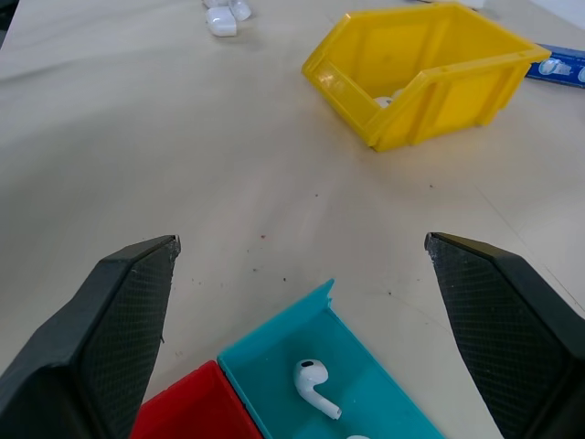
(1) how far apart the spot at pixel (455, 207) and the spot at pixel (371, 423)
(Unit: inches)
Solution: ~7.6 inches
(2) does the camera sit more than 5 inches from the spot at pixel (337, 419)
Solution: yes
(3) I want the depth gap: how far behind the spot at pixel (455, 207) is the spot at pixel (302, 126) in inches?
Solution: ~1.9 inches
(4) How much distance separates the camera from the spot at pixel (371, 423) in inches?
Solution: ~6.9 inches
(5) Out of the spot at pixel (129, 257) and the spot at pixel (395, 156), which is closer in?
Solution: the spot at pixel (129, 257)
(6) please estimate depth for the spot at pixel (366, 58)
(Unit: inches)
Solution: ~14.5 inches
